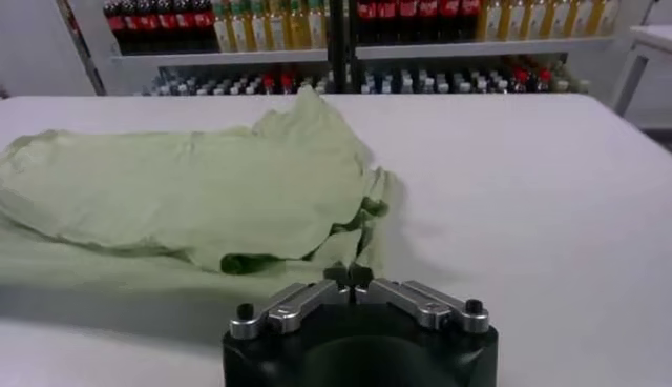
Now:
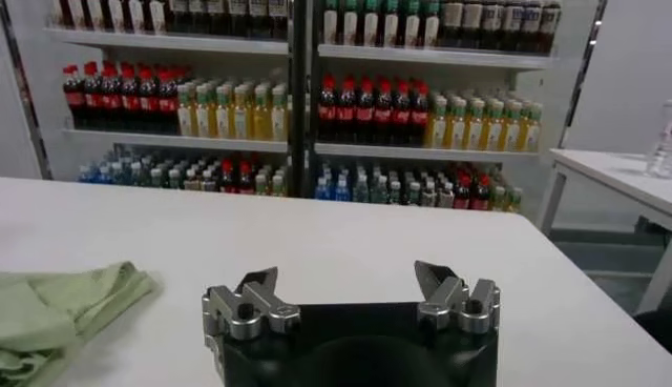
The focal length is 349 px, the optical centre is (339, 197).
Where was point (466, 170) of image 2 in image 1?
[524, 66]
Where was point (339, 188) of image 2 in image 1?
hidden
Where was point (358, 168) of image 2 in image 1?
[403, 73]
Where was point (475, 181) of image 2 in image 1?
[533, 77]
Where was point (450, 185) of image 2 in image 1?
[505, 83]
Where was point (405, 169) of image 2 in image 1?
[454, 70]
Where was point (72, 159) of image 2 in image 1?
[126, 87]
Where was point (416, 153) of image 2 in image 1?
[467, 48]
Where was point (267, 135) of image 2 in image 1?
[305, 43]
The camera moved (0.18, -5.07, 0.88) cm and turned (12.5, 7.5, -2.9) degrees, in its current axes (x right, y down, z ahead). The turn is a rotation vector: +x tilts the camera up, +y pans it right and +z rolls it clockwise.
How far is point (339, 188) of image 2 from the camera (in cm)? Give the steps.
Same point in image 1: hidden, so can't triangulate
Estimated depth: about 143.4 cm
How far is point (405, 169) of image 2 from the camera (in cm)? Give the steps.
Same point in image 1: (454, 70)
Lens distortion: small
Without the rotation = (454, 70) rotated by (-12.5, -7.5, 2.9) degrees = (405, 158)
Parallax in y = 158 - 169 = -11 px
Pixels from centre = 158 - 197 = -39 px
Depth = (focal length * move down - pixels from centre * move ahead) / parallax = (349 * (-5.07) - (-39) * 0.88) / (-11) = (-1769.43 - (-34.32)) / (-11) = -1735.11 / (-11) = 157.7 cm
